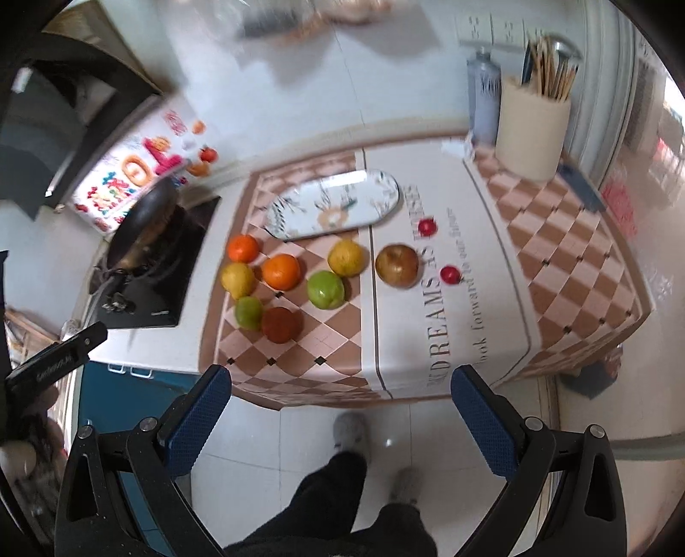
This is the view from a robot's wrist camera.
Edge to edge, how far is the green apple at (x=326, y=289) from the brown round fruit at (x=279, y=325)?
3 centimetres

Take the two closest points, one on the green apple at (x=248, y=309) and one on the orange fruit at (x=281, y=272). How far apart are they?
3 centimetres

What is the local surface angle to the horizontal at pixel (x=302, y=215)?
1 degree

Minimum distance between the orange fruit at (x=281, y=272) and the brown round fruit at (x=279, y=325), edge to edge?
5 centimetres

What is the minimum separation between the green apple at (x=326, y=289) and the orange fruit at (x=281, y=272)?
4 centimetres

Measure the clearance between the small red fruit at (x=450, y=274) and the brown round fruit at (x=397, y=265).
4 centimetres

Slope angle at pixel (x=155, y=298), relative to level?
1 degree

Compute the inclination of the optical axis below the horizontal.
56 degrees

